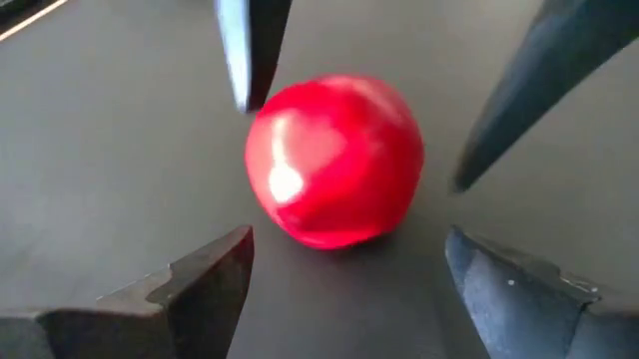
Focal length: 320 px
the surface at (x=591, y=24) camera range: 6.9 cm
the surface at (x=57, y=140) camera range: 21.0 cm
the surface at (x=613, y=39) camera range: 7.0 cm
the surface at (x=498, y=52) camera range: 21.0 cm
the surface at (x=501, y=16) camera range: 23.5 cm
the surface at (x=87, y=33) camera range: 30.4 cm
